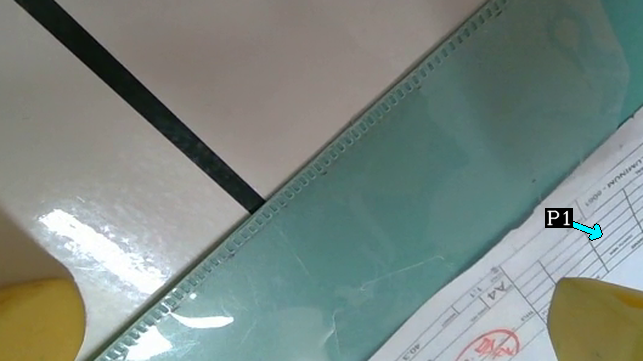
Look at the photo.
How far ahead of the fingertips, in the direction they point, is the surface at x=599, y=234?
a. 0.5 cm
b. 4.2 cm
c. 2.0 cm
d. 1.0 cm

b

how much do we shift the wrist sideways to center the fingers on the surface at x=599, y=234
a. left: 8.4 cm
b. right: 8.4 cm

b

